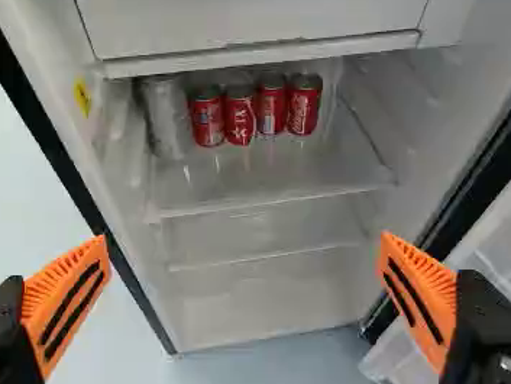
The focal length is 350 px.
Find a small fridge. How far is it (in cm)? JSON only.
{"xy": [479, 5], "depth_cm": 33.9}
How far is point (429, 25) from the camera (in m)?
0.363
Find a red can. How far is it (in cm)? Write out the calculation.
Location: (306, 87)
Edges: (302, 135), (306, 74)
Span in the image = √((306 − 302)² + (135 − 74)²) = 61 px
Physical span ≈ 10.5 cm
Distance from the camera = focal length × physical span ÷ span in the image = 350 × 10.5 ÷ 61 = 60.2 cm
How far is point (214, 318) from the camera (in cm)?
72.1
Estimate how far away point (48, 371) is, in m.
0.127
